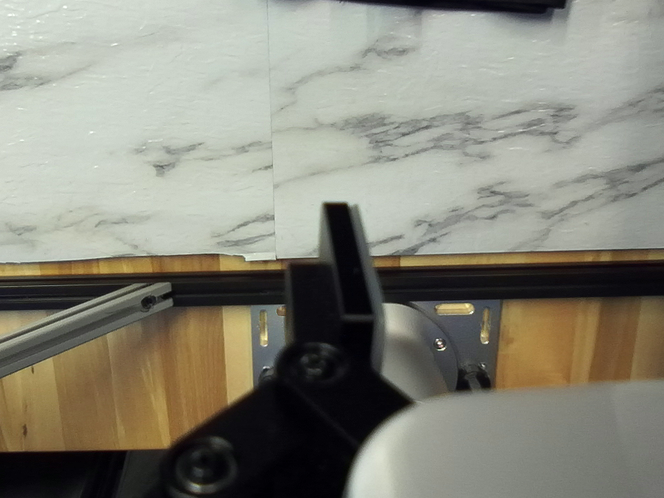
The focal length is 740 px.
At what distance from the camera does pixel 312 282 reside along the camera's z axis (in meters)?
0.133

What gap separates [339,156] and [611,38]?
192 mm

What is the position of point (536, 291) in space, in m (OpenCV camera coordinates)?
(0.147, 0.030, 0.559)

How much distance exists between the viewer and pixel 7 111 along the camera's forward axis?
48.3cm

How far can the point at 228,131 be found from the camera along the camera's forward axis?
501 millimetres

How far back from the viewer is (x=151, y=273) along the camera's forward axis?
1.762 feet

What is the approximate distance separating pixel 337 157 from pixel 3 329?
11.33 inches

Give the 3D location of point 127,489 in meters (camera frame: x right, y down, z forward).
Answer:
(-0.306, 0.361, 1.092)

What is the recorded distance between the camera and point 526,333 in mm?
584

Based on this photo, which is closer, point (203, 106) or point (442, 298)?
point (203, 106)

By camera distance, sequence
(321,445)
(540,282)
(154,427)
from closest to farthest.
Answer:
(321,445), (540,282), (154,427)

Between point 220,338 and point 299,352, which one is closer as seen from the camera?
point 299,352

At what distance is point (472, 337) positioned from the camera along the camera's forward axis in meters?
0.577

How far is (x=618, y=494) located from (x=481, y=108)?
1.508 ft

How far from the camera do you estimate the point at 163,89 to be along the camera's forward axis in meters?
0.487

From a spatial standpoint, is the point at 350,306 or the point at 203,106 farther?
the point at 203,106

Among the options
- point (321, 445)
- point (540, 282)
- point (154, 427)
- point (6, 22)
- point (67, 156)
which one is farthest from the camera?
point (154, 427)

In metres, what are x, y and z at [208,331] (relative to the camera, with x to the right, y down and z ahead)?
(-0.096, 0.063, 0.565)

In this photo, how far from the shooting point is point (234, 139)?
504 mm

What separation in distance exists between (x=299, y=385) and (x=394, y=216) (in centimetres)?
43.6

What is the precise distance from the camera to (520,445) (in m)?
0.077

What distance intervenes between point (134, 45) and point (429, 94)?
0.200 meters

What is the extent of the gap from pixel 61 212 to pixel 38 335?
3.93 inches
